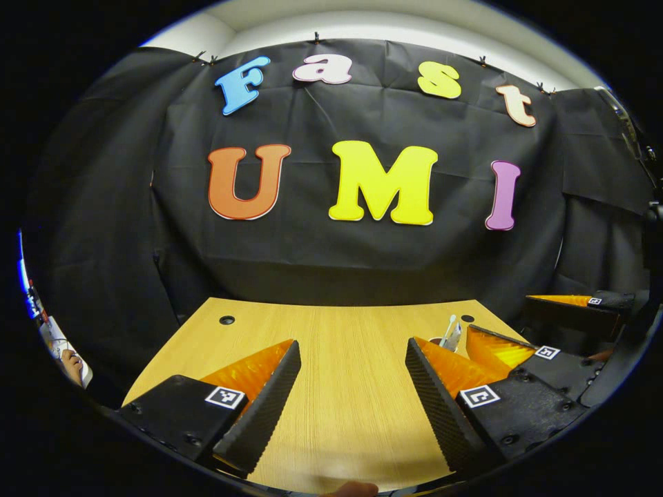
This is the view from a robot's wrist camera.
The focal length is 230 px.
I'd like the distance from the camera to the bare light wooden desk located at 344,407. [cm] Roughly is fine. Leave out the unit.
24
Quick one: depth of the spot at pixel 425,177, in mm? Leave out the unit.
481
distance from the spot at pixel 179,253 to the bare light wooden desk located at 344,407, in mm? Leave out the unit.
617
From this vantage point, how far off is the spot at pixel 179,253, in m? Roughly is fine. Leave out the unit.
0.55
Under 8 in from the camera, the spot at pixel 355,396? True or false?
false
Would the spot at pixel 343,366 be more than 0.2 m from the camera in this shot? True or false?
true
